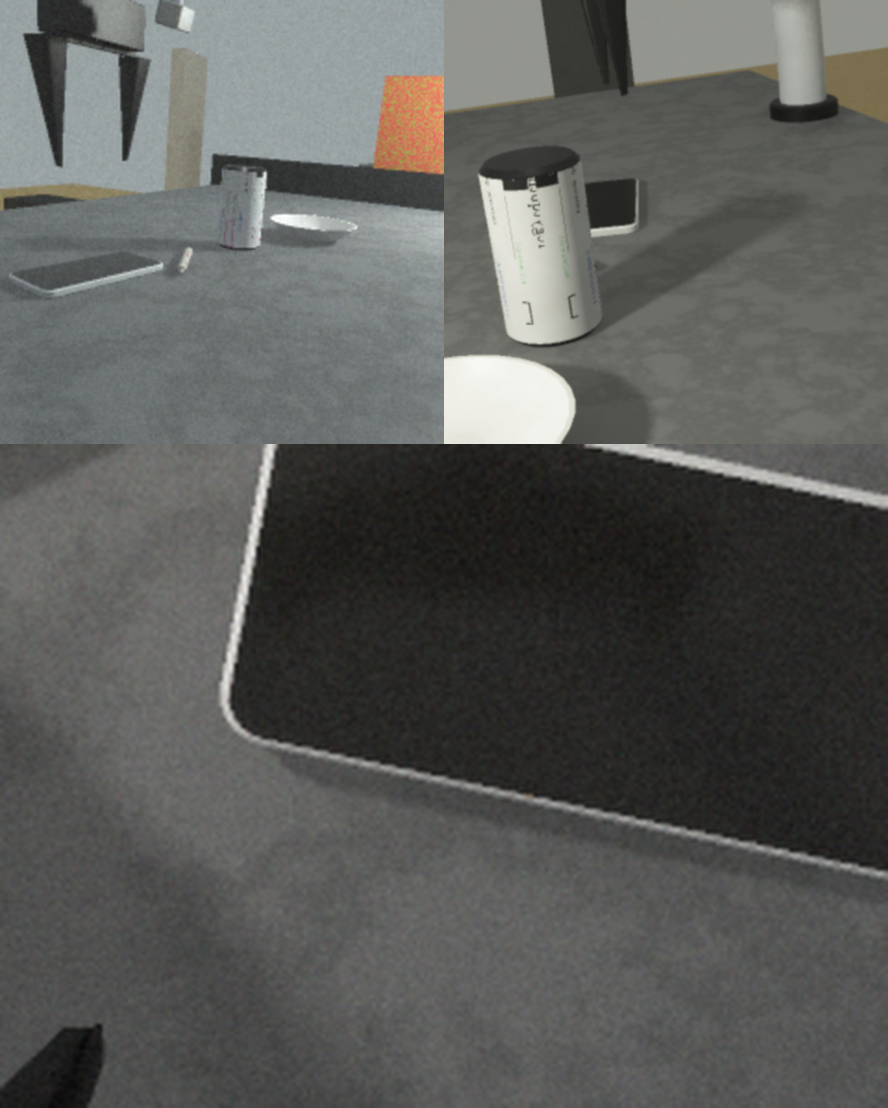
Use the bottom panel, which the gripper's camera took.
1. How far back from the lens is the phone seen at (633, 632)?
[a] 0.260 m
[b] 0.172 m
a
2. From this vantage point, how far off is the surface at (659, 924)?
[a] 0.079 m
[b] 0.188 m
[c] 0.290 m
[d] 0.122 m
c
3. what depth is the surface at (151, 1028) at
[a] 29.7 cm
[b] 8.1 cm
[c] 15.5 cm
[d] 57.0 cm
a
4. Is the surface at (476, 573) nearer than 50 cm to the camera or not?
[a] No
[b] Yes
b
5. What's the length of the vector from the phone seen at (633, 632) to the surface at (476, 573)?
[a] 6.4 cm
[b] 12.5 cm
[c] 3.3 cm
c
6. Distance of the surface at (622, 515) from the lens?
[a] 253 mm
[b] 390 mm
a
